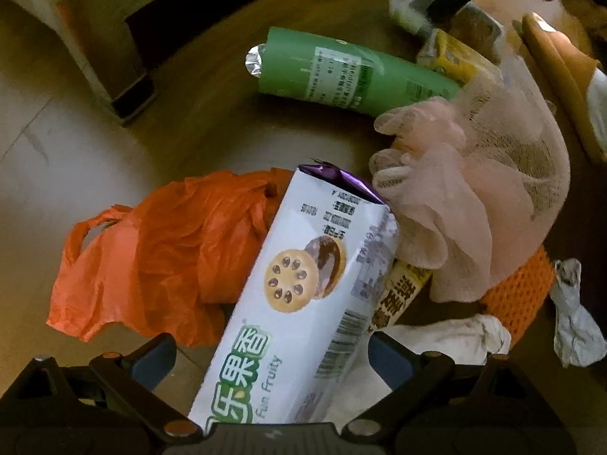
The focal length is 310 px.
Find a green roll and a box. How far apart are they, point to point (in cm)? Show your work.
Green roll: pixel (305, 66), depth ~ 16.5 cm
Box: pixel (314, 287), depth ~ 11.9 cm
Gap in the image plane ~ 12.9 cm
Depth gap = 16.5 - 11.9 = 4.6 cm
Straight-line distance = sqrt(gap in the image plane**2 + depth gap**2) = sqrt(12.9**2 + 4.6**2) = 13.7 cm
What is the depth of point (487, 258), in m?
0.14
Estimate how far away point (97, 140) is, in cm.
18.8
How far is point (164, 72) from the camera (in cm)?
19.8
